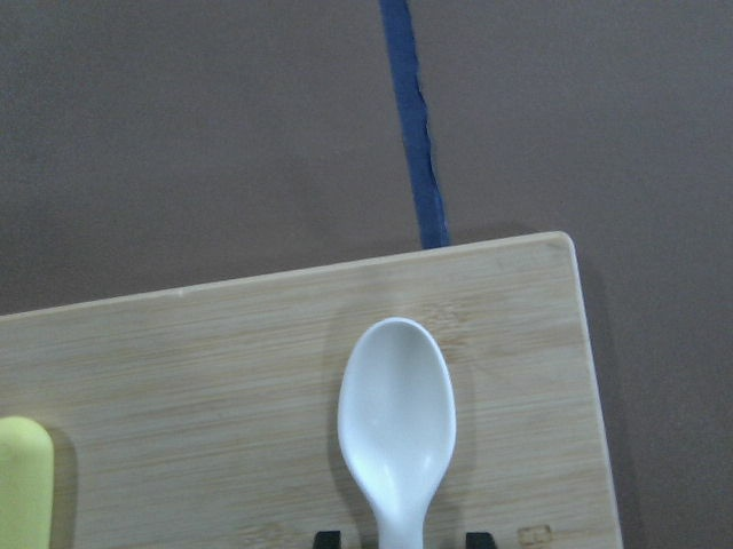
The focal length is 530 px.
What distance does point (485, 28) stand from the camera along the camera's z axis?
0.179 m

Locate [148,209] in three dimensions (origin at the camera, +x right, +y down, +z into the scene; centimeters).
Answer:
(-7.2, -2.2, 17.7)

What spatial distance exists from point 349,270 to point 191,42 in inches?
3.77

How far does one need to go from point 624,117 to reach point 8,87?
0.207 m

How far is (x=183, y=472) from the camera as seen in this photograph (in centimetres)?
15.7

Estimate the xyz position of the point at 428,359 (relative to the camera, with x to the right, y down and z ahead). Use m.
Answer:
(0.018, 0.023, 0.151)

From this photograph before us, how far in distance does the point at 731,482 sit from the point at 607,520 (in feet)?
0.169

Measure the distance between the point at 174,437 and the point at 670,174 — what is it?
179 mm

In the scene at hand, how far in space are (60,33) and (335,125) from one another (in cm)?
9.8

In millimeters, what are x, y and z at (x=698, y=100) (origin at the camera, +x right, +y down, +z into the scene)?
(111, -60, 178)

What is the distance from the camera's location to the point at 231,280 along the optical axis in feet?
0.527

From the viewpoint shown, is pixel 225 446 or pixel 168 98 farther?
pixel 168 98

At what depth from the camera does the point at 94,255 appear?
0.176 m

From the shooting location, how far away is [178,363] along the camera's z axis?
158 mm

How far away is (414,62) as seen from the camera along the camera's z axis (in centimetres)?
17.8

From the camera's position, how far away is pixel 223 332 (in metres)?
0.159

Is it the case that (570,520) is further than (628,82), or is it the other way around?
(628,82)

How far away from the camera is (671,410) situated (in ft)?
0.571

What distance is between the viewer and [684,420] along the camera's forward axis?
17.4 cm

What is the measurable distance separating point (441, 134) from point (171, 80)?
0.302 ft
